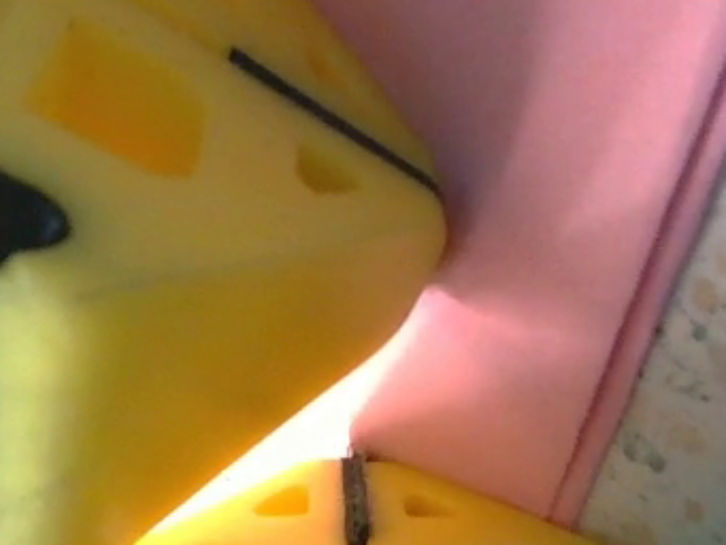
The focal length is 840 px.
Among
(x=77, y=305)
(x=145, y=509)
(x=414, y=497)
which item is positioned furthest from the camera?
(x=414, y=497)

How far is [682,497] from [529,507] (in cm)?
1.6

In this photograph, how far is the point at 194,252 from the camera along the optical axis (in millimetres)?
42

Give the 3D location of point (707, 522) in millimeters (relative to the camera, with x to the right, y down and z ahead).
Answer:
(27, 19, 67)

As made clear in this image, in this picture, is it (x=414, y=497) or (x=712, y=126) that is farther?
(x=414, y=497)

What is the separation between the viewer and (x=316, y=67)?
6.4cm

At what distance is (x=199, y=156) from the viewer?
0.05 m

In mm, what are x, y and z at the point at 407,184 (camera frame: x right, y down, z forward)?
(3, -7, 62)

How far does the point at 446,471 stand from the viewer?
8.6 cm

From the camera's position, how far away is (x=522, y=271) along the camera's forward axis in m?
0.07

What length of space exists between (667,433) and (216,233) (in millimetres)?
41

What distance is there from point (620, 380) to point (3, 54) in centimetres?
5.0

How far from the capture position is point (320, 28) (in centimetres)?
7.0

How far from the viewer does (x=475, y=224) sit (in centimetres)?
7.0

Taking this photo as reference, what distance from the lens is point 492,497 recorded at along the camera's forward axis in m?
0.08

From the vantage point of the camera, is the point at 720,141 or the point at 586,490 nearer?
the point at 720,141

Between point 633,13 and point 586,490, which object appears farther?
point 586,490

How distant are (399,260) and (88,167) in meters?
0.03

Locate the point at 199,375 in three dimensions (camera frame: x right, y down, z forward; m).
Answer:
(-0.010, 0.006, 0.049)

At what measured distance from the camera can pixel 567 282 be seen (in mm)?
66

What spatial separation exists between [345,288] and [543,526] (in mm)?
34

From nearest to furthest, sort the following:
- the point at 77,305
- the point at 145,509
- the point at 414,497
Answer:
the point at 77,305 → the point at 145,509 → the point at 414,497
